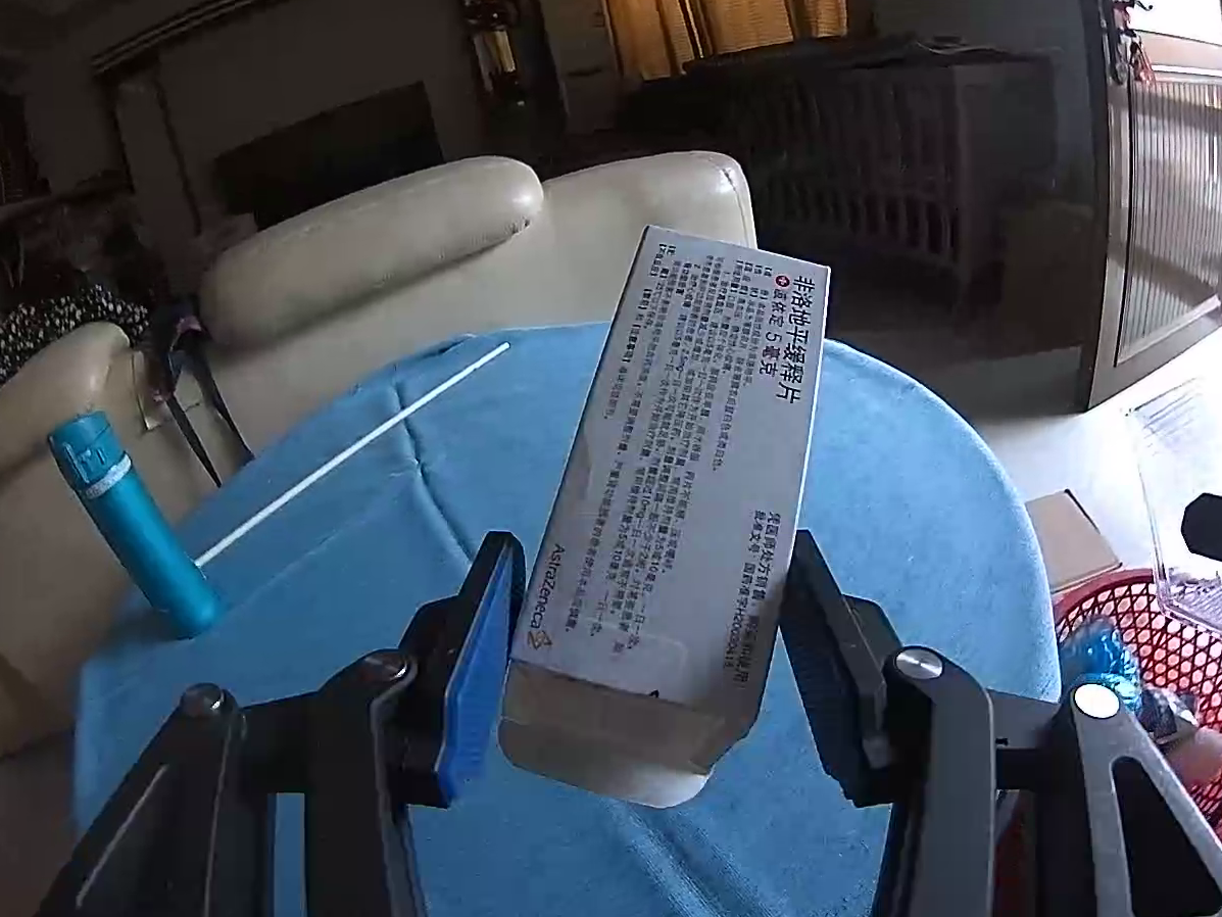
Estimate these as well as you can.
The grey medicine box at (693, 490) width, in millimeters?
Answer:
Looks like 44mm.
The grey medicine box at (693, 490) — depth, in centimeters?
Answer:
11.3cm.
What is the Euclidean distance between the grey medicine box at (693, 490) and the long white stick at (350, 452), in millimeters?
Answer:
About 667mm apart.
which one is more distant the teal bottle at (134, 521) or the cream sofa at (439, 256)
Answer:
The cream sofa is the more distant one.
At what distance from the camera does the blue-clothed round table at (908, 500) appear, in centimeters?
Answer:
Approximately 44.1cm.
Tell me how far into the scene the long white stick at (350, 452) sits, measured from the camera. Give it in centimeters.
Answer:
Around 67.8cm.
